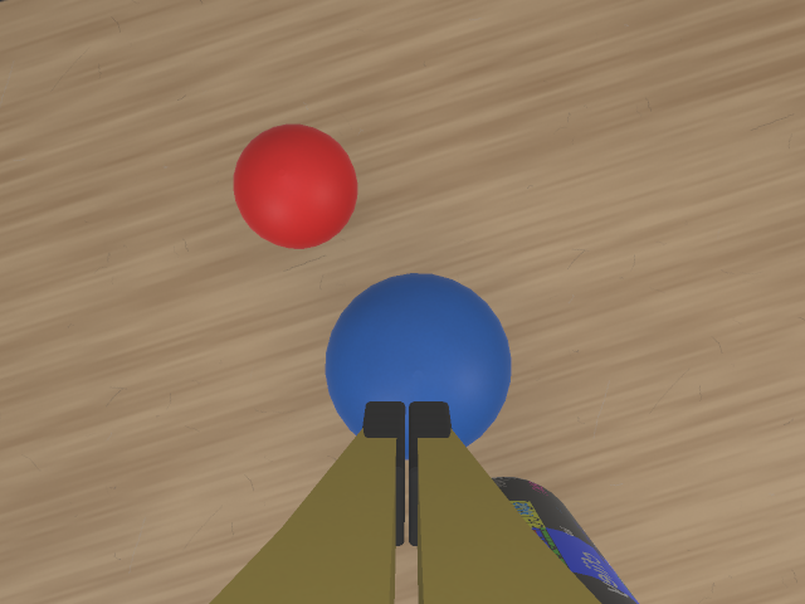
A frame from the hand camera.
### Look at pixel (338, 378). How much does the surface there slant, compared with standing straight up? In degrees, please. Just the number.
37

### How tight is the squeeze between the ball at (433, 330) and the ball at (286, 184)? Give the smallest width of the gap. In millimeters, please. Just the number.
22

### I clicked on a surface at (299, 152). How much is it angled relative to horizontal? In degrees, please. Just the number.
24

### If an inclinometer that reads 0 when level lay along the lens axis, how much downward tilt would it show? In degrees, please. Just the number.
88

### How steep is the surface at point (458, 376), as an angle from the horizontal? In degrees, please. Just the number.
23

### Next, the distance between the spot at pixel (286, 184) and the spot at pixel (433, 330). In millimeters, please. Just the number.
61

